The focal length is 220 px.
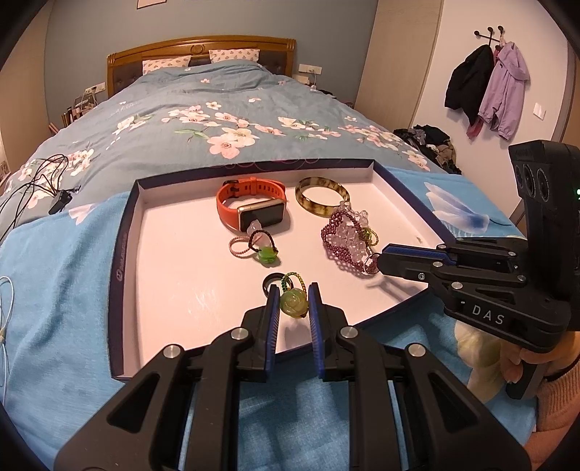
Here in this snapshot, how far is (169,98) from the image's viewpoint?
0.669 metres

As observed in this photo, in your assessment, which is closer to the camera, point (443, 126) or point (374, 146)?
point (374, 146)

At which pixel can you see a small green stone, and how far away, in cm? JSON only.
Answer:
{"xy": [259, 248], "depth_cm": 17.2}

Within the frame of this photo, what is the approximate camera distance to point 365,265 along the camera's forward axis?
0.587 ft

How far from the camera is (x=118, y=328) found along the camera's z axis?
9.2cm

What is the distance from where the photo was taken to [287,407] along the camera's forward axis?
0.333ft

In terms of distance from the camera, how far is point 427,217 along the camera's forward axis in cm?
22.3

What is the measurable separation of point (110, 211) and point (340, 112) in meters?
1.053

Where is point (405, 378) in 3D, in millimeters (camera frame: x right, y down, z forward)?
(41, 53, 61)

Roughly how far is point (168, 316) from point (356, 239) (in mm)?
165

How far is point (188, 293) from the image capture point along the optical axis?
144 mm

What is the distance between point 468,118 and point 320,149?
4.761 feet

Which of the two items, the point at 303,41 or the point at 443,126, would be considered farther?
the point at 303,41

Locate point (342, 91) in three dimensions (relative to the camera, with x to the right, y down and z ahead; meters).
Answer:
(0.560, -1.614, 2.123)

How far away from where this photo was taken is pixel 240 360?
7.0cm

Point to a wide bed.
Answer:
(218, 120)

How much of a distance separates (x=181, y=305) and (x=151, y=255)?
5.6 centimetres

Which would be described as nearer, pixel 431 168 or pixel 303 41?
pixel 431 168

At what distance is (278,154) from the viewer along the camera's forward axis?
450mm
